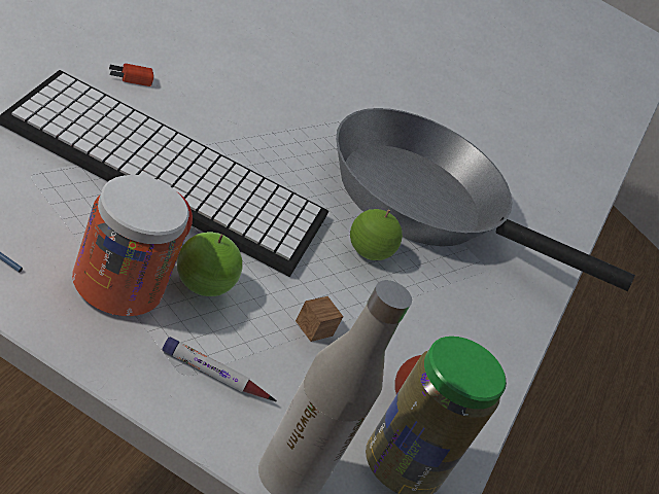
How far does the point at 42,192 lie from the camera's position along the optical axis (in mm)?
1092

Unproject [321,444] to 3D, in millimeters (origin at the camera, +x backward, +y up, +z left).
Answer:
(-864, -161, 6)

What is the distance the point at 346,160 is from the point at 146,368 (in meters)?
0.477

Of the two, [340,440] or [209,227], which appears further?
[209,227]

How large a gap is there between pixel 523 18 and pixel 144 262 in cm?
118.2

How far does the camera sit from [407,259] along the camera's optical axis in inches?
48.86

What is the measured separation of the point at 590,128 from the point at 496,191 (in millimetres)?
396

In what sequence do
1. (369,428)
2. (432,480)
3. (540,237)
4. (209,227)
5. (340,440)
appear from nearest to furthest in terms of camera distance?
(340,440) < (432,480) < (369,428) < (209,227) < (540,237)

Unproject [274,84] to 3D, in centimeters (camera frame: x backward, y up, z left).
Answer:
(-142.5, 21.8, 7.4)

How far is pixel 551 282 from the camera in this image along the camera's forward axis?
131.9 cm

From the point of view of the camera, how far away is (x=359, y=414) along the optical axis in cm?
84.8

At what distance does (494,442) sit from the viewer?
106.6 centimetres

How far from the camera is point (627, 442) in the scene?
2656 millimetres

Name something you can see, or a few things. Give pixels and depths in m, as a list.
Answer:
- marker (213,367): 0.980 m
- jar (436,416): 0.899 m
- pan (440,186): 1.381 m
- charger (133,74): 1.290 m

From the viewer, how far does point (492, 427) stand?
1.081m

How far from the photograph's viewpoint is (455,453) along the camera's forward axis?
3.048ft

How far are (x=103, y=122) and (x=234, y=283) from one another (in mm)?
275

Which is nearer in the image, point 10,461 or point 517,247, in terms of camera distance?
point 517,247
